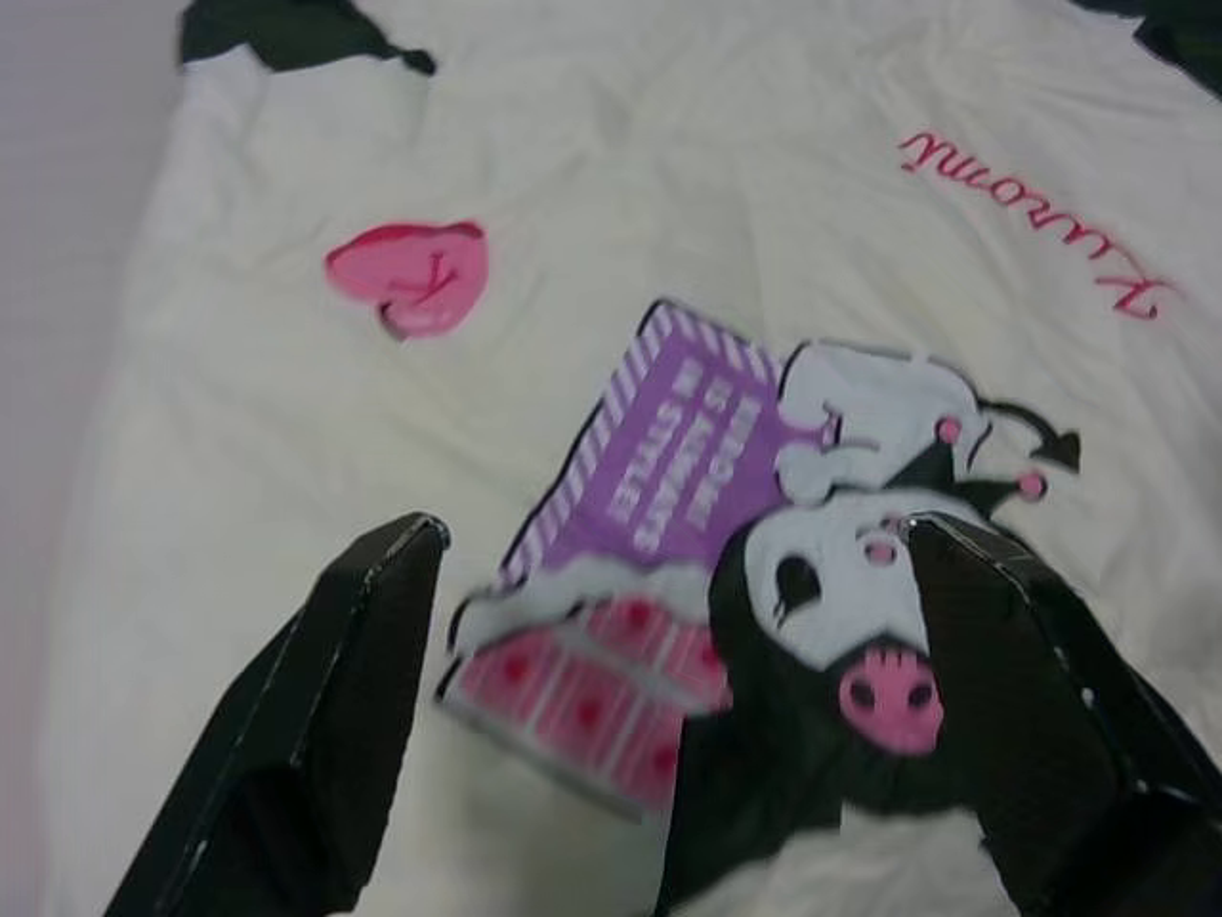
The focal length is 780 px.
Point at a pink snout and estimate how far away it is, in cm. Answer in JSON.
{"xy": [888, 692], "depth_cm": 27.3}
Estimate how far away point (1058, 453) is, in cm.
31.3
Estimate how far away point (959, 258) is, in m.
0.351
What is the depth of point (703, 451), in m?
0.299
